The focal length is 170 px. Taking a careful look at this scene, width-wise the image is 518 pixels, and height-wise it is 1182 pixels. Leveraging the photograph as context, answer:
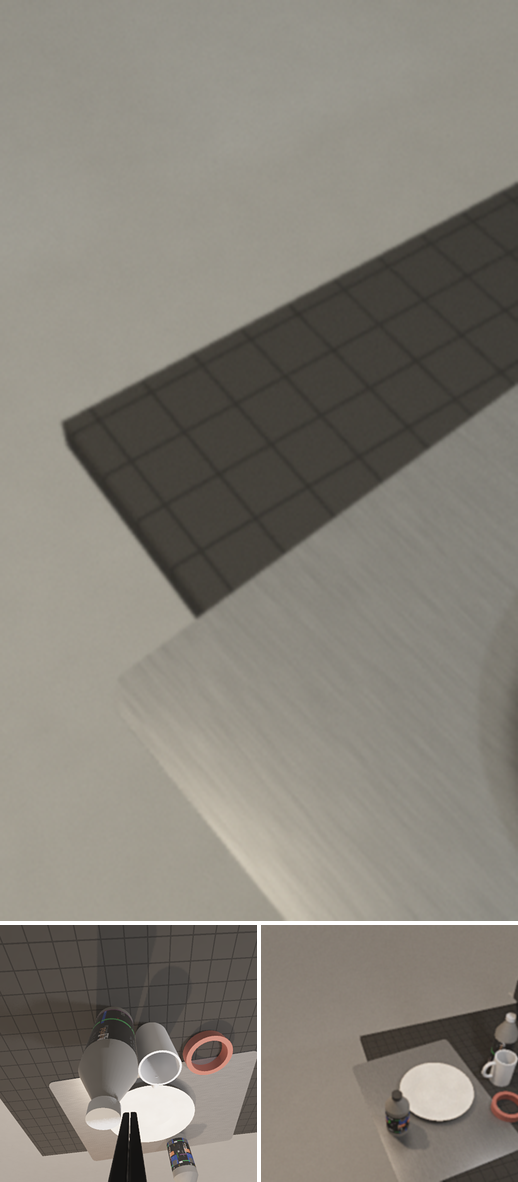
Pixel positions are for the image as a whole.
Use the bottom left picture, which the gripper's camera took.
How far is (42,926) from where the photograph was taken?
239 mm

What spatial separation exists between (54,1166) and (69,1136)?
234.5cm

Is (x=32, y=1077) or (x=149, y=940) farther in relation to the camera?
(x=32, y=1077)

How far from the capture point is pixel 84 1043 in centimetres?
33.9

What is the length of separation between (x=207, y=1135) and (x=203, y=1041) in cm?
38.7

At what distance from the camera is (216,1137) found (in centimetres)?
53.8

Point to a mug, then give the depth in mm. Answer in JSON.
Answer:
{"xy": [158, 1062], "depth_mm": 309}

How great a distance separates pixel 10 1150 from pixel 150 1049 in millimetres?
2573

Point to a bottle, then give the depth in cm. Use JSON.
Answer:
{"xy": [108, 1067], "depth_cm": 16.8}

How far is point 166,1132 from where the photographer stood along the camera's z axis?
487 millimetres

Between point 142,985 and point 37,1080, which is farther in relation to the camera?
point 37,1080

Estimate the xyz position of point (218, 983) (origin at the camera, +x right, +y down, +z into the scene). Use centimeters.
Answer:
(15.7, -12.3, 27.8)

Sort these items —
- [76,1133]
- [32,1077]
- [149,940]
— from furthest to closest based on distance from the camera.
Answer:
[76,1133] > [32,1077] > [149,940]

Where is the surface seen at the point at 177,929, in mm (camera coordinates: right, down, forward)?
(72, -182, 238)

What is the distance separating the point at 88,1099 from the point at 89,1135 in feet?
0.502

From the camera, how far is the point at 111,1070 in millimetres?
166

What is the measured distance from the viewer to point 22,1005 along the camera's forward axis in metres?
0.297

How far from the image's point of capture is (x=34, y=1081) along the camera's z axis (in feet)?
1.273

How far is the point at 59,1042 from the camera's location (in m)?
0.337

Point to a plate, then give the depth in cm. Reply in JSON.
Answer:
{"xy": [158, 1111], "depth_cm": 44.9}
